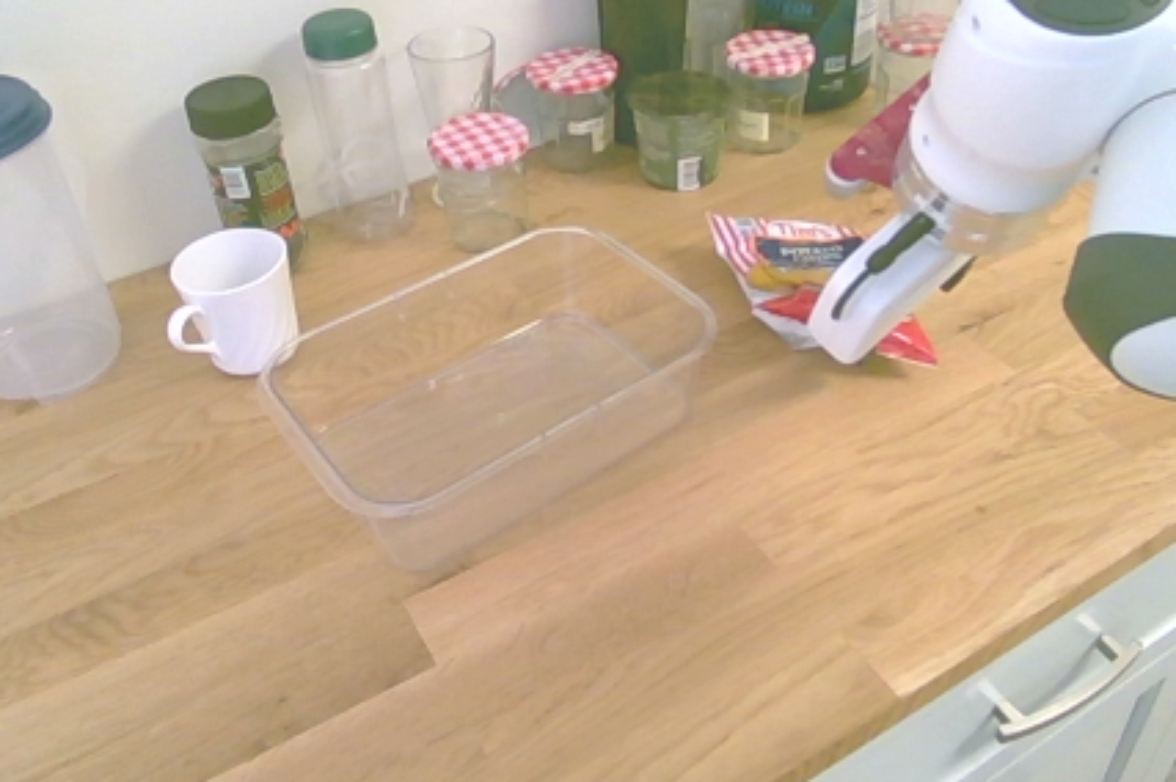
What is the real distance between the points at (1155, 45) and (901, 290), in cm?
18.2
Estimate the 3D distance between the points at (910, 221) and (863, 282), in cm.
4.2
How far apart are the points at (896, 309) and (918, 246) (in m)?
0.043
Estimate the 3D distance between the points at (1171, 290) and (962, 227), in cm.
14.0
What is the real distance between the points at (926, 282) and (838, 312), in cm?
6.8
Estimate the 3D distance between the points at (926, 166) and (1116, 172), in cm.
9.2
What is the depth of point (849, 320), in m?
0.583
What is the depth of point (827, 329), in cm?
60.3
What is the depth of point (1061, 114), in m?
0.456
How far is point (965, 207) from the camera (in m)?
0.534
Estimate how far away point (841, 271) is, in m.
0.577
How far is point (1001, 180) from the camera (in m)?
0.509
